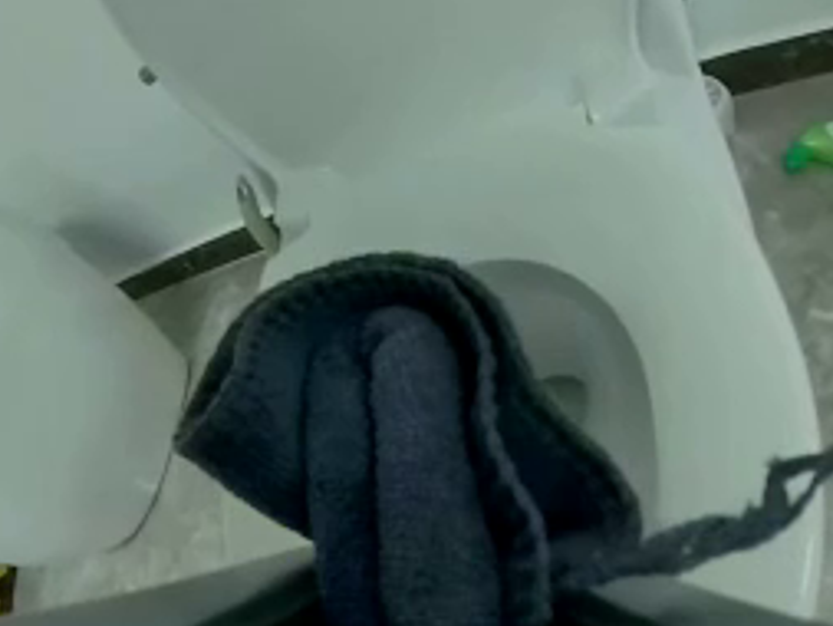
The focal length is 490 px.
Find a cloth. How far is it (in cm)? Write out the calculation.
Location: (376, 406)
Opposite edges: (327, 267), (589, 584)
Size in pixels = sqrt((589 - 327)^2 + (584 - 267)^2) = 411 px
Actual size ≈ 7.7 cm
Depth = focal length * actual size / size in pixels = 490 * 7.7 / 411 = 9.2 cm
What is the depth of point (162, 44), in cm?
32.6
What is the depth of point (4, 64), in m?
0.66
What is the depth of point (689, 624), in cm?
6.6
